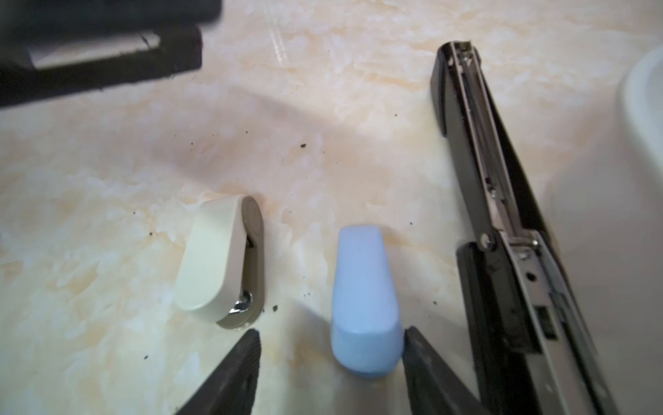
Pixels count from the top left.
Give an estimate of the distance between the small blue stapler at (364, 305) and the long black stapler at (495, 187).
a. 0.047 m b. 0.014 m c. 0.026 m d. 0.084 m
d.

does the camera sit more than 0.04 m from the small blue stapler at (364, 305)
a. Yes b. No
a.

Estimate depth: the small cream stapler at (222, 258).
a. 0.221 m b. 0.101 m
b.

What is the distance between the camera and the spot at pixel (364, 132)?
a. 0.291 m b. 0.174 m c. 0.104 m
b.

